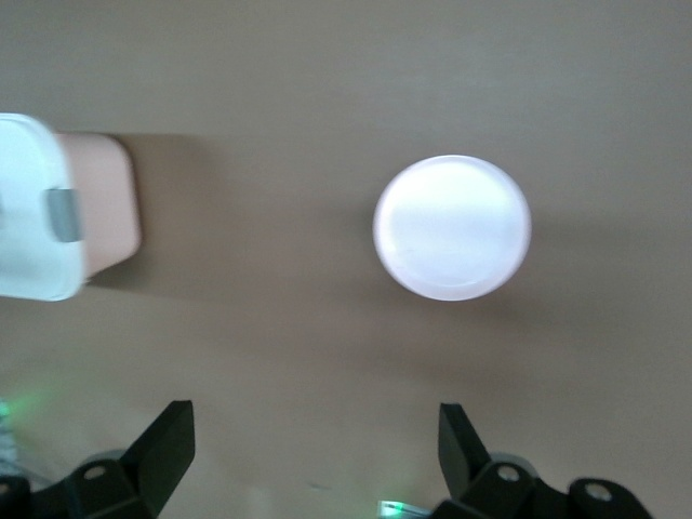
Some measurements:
Question: What's the approach distance from the fingertips to the pink plate at <453, 227> (mm)? Digits only.
Answer: 376

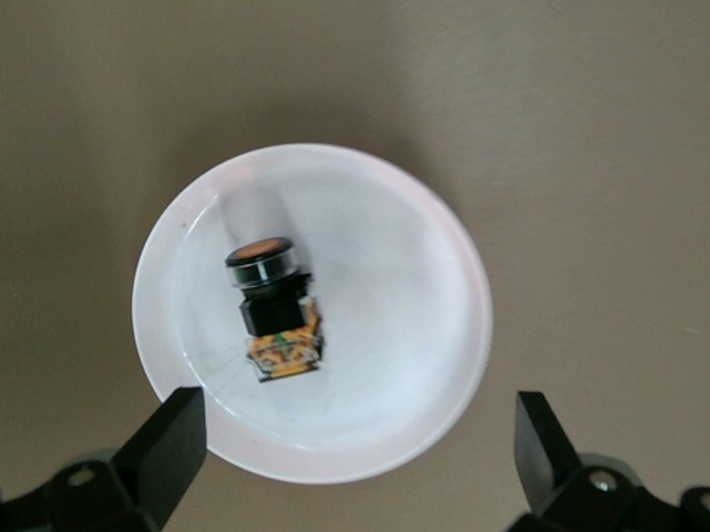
Question: What's the approach distance from the fingertips to the plate at <383, 276> (mm)? Digits only.
Answer: 121

